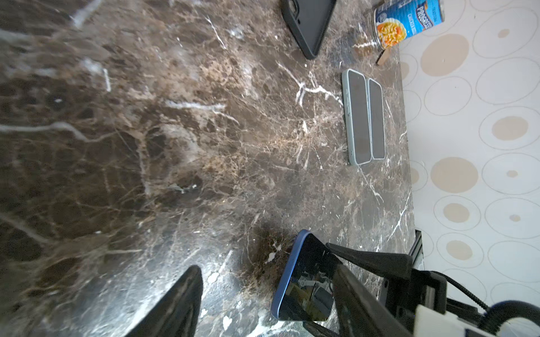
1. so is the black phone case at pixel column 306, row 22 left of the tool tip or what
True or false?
False
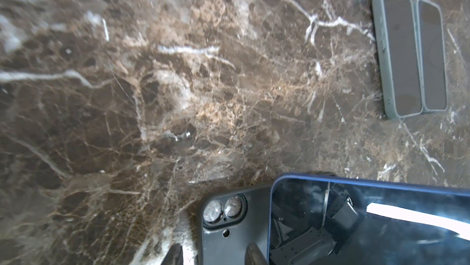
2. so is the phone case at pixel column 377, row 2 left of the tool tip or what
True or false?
False
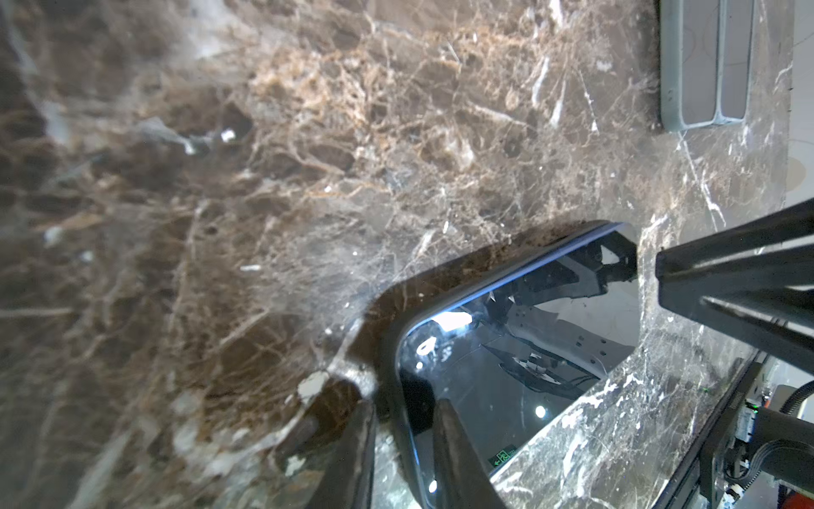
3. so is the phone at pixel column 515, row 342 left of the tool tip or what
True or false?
False
